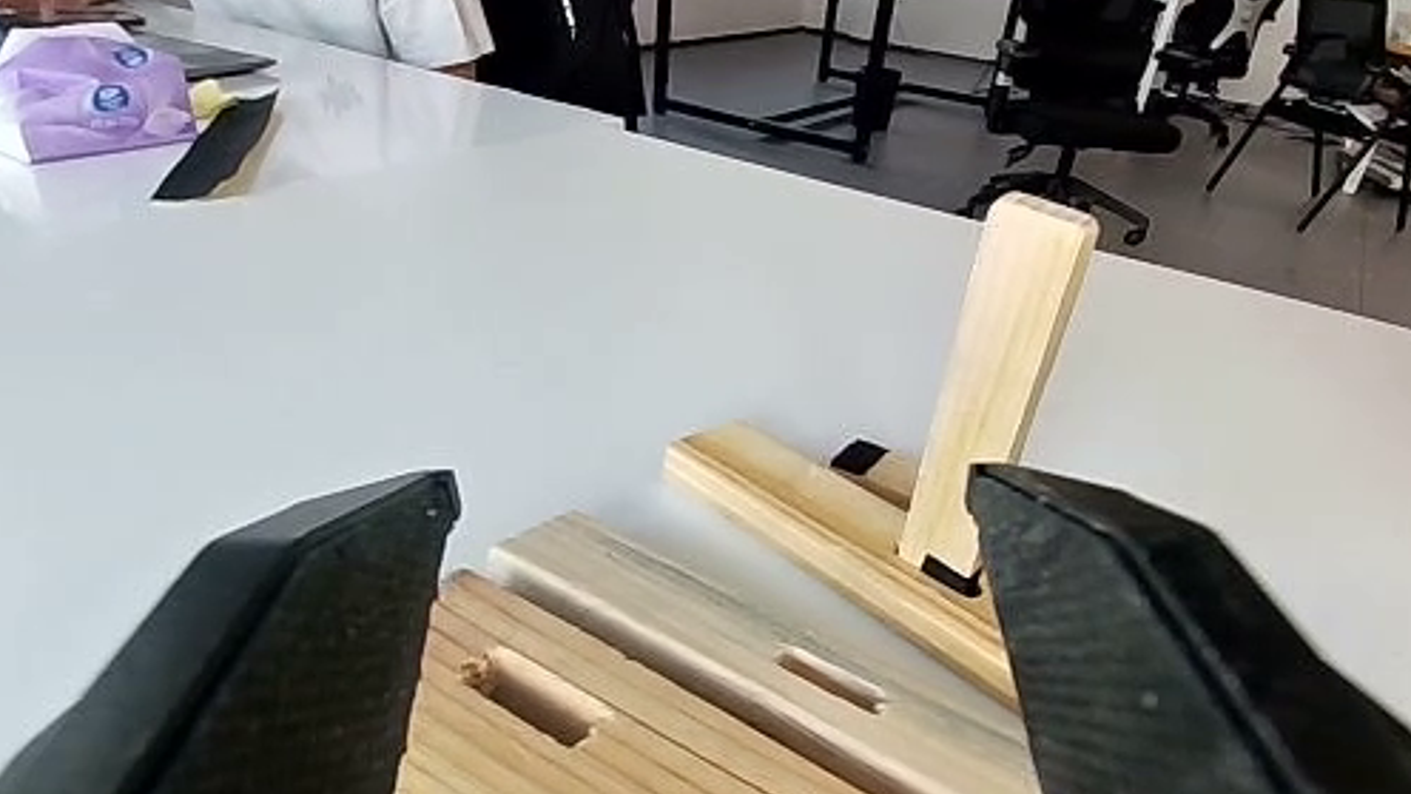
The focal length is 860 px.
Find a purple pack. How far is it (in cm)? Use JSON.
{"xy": [75, 95], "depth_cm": 56.7}
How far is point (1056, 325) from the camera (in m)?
0.222
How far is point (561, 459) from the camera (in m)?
0.340
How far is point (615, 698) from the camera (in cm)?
21.6
